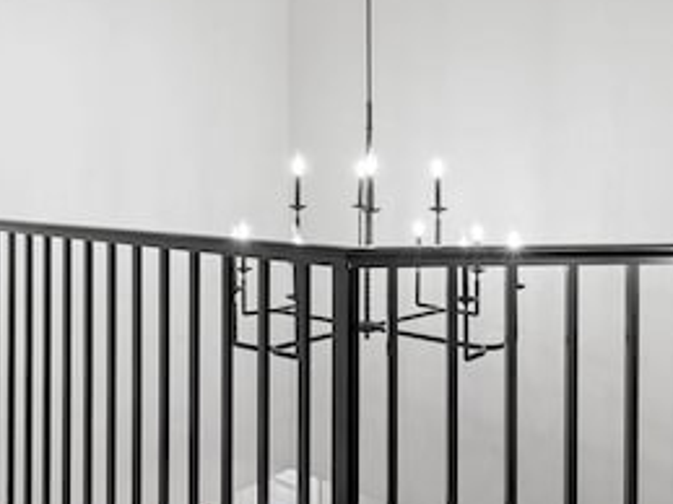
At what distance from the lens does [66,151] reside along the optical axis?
3081mm

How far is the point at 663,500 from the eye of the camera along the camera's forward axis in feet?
9.55

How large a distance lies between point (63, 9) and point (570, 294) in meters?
2.44

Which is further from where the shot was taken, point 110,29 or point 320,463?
point 320,463

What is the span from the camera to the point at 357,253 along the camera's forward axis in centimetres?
138

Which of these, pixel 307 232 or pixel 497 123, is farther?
pixel 307 232

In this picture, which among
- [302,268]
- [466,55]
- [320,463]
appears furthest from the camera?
[320,463]

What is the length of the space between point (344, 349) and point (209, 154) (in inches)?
97.7

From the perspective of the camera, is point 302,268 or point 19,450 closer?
point 302,268

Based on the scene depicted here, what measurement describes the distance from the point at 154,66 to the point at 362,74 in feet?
3.33

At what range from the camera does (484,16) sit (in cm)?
331

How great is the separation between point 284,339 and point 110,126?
4.69 ft

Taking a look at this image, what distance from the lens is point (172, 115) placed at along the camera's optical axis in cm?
352

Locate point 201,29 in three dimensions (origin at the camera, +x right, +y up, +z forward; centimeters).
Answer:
(-64, 106, 363)

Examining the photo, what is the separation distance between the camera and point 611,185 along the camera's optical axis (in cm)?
298

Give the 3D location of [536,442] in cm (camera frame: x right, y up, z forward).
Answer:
(78, -73, 318)

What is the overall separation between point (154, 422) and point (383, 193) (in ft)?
4.77

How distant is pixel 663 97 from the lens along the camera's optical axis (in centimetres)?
282

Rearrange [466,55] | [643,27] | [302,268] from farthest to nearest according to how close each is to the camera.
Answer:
[466,55]
[643,27]
[302,268]

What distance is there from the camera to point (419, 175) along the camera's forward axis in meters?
3.62

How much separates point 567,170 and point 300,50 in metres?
1.66

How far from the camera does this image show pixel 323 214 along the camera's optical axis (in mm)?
4029

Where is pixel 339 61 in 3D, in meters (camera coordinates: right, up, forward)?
(0.01, 0.97, 3.91)
